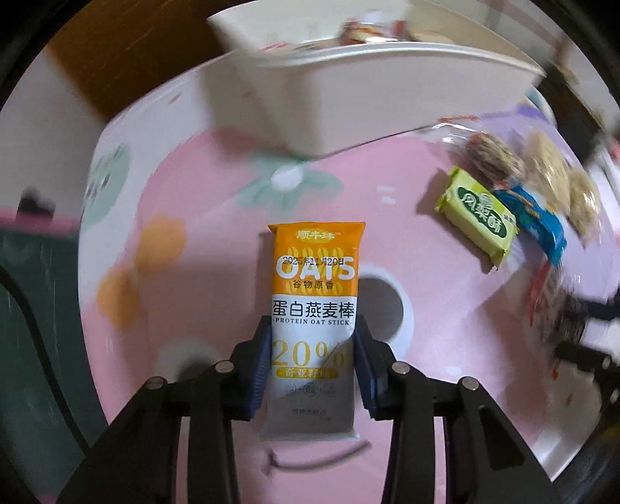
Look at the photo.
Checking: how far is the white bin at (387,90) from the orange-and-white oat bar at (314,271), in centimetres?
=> Measured point to point, the white bin at (387,90) and the orange-and-white oat bar at (314,271) are 11.2 cm apart.
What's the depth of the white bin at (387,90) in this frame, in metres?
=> The camera is separated from the white bin at (387,90) by 0.105 m.
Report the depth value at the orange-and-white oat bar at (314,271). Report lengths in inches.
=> The distance from the camera to the orange-and-white oat bar at (314,271) is 4.5 in.
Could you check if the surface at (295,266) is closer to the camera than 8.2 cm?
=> No.
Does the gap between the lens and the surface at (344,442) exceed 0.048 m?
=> Yes.
